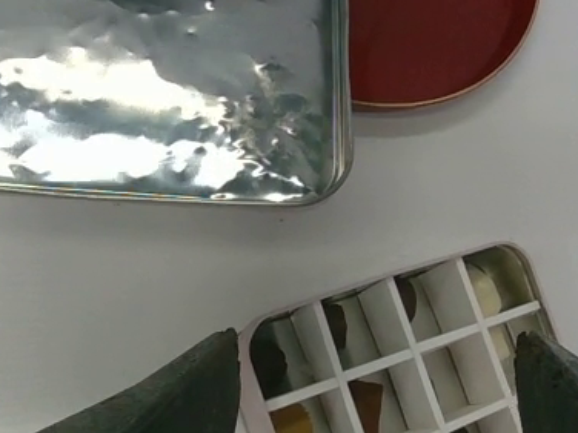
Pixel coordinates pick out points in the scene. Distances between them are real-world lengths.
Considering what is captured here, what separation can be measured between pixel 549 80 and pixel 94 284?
1.182ft

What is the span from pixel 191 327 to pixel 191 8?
7.52 inches

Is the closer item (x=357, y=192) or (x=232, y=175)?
(x=232, y=175)

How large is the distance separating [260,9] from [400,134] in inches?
8.59

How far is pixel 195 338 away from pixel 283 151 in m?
0.19

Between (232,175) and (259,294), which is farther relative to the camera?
(259,294)

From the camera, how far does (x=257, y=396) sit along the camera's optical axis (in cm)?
32.4

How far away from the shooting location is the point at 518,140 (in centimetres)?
47.6

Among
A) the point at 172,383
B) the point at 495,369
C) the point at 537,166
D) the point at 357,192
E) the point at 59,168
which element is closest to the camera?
the point at 172,383

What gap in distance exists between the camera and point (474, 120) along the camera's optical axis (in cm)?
47.2

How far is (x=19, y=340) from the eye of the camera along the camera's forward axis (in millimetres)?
359

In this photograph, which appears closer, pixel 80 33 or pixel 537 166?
pixel 80 33

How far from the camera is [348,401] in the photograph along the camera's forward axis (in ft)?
1.09

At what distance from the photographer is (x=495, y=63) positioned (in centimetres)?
47.1

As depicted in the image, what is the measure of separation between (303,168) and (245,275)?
185 mm

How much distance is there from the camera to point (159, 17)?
0.804ft

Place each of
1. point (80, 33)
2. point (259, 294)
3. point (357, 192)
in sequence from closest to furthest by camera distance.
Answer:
point (80, 33) < point (259, 294) < point (357, 192)

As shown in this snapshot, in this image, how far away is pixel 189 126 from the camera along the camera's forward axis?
225mm

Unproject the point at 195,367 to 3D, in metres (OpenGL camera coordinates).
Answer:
(-0.016, -0.027, -0.119)

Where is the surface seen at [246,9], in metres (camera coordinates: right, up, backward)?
(-0.014, 0.075, -0.253)

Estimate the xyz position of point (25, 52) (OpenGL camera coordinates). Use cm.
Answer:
(-8.3, 5.2, -23.2)

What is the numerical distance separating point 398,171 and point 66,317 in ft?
0.73

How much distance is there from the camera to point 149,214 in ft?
1.30
